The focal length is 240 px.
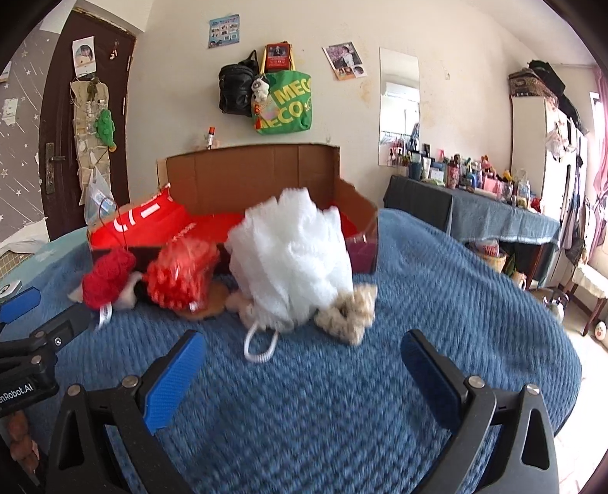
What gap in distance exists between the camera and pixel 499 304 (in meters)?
0.177

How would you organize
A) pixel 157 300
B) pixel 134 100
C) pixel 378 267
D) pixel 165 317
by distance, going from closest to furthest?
pixel 157 300 → pixel 165 317 → pixel 378 267 → pixel 134 100

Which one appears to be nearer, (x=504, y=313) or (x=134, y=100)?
(x=504, y=313)

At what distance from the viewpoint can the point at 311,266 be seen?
15.2 centimetres

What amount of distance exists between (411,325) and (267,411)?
12.7 cm

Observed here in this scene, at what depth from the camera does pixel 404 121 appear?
4.304ft

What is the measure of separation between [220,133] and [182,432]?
59.60 inches

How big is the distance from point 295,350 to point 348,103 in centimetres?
149.8

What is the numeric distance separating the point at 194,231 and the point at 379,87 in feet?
4.853

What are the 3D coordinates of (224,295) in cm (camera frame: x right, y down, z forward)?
(-7.0, 4.2, 20.0)

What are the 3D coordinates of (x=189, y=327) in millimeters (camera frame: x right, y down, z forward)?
(-91, 63, 164)

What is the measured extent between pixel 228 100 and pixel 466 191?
1.494m

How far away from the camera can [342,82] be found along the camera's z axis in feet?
3.960

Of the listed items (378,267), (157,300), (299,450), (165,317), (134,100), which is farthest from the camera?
(134,100)

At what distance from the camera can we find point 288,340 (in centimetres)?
15.8

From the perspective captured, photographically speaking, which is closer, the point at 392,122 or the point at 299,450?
the point at 299,450

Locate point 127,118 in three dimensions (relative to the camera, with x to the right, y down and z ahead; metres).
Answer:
(-1.238, -0.944, 1.151)

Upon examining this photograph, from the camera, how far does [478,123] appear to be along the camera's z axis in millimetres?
1292

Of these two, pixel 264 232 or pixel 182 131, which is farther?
pixel 182 131

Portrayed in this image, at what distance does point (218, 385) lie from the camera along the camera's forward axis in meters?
0.118

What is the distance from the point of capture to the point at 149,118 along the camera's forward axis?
3.886ft

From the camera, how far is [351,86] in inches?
48.03

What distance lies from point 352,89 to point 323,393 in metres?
1.572
